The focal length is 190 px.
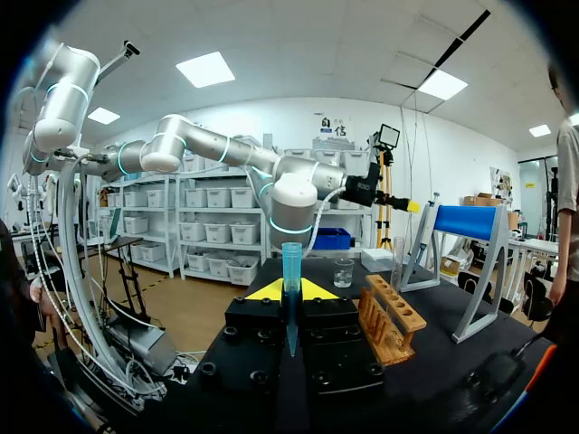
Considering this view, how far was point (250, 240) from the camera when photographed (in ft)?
6.887

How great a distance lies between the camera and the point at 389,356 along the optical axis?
0.220 meters

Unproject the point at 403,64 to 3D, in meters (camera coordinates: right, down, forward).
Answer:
(1.259, -1.682, 1.425)

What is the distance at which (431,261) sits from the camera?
94.01 inches

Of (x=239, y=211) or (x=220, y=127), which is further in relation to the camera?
(x=220, y=127)

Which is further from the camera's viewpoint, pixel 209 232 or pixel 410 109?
pixel 410 109

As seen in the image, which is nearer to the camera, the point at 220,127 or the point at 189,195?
the point at 189,195

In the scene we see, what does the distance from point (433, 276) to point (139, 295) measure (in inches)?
73.42

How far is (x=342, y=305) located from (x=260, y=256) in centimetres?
239.0

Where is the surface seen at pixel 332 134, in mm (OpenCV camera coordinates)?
(549, -1080, 2496)

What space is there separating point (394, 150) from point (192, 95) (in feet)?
10.333

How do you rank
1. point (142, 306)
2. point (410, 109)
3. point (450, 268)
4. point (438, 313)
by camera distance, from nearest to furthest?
point (438, 313)
point (142, 306)
point (450, 268)
point (410, 109)

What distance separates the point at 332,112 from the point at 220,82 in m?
1.648

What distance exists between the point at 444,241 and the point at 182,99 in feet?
14.971

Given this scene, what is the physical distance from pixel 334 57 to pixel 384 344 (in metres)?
2.359

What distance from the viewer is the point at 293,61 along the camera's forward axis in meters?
1.696

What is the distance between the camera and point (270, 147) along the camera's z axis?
2021 millimetres

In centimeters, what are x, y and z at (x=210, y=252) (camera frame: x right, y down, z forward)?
(-115.4, 57.9, 244.0)

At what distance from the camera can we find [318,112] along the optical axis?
2497 millimetres

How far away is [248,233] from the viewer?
82.31 inches

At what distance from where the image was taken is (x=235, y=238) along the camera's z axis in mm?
2113

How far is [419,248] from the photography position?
46.9 cm

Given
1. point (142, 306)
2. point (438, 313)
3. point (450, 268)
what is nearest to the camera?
point (438, 313)
